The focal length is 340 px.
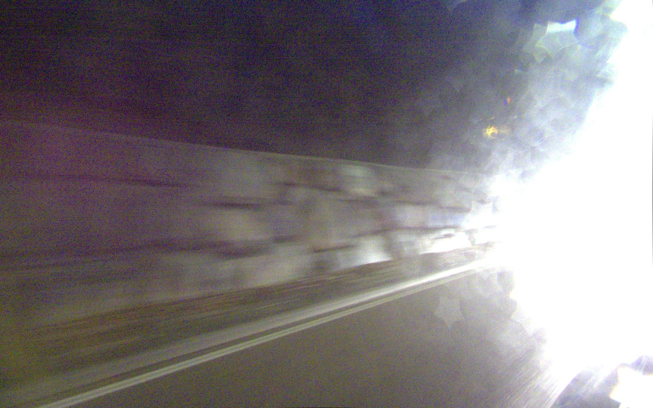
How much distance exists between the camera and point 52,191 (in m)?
3.77

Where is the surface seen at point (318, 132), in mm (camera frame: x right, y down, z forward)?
(-139, -2482, 12785)

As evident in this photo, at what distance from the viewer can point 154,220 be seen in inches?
170

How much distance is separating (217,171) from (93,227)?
5.59 feet

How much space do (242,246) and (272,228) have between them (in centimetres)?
65

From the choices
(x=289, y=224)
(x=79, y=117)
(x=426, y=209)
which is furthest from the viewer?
(x=426, y=209)

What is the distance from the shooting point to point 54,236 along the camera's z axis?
3.74m

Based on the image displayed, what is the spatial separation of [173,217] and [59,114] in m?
4.24

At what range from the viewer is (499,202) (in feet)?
38.1

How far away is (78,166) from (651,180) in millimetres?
72751

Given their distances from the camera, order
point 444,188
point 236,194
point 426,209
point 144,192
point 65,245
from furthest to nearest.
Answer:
point 444,188 → point 426,209 → point 236,194 → point 144,192 → point 65,245

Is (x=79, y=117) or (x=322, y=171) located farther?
(x=79, y=117)

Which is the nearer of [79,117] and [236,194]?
[236,194]

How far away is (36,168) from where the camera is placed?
11.9 feet

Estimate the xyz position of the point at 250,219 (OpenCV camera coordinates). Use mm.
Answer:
(-1103, 283, 5213)

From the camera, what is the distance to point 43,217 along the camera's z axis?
3.59 metres

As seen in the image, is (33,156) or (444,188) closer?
(33,156)

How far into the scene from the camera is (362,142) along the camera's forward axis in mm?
13362

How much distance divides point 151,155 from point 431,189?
22.3 feet

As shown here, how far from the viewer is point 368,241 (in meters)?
6.97

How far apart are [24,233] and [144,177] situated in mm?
1330

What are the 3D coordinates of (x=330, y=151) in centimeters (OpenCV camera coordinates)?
(29, -163, 1164)

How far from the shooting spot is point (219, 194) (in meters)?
4.98
